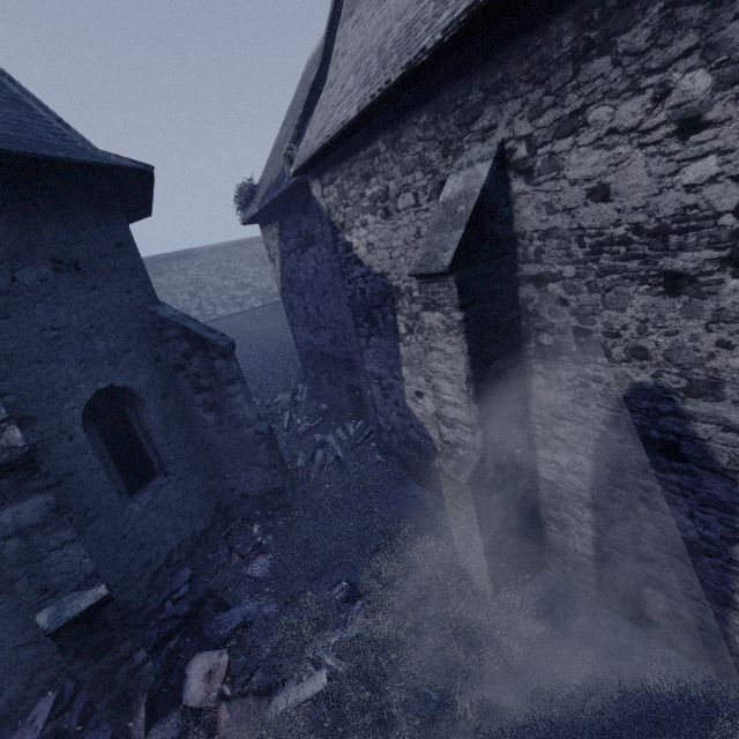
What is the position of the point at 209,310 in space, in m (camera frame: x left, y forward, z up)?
(13.25, 30.61, 4.93)

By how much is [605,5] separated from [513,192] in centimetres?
148

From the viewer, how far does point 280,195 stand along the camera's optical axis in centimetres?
1063

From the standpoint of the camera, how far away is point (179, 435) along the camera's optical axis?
6.95 m

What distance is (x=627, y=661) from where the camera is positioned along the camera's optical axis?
432 centimetres

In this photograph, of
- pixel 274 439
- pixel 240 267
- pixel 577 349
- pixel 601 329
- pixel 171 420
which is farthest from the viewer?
pixel 240 267

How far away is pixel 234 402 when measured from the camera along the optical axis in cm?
720

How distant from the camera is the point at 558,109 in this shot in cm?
335

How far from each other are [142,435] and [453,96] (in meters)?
6.86

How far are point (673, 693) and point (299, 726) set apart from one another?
3.92 m

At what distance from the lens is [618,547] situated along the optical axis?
445 centimetres

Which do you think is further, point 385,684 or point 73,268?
point 73,268

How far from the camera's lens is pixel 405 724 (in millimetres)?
3980

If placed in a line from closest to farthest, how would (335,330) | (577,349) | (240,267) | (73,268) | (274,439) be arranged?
1. (577,349)
2. (73,268)
3. (274,439)
4. (335,330)
5. (240,267)

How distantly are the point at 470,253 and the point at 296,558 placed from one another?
19.2 feet

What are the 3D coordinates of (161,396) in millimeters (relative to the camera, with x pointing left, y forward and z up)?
(3770, 6684, -491)

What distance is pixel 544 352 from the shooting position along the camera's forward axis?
4.36 meters

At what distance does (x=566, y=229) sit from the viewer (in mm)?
3660

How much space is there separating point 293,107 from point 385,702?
1486 cm

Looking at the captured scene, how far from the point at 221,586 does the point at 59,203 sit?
257 inches

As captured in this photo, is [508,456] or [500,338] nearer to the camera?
[500,338]

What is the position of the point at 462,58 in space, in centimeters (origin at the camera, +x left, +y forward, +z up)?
(-99, 394, 332)

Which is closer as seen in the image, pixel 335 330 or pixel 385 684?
pixel 385 684
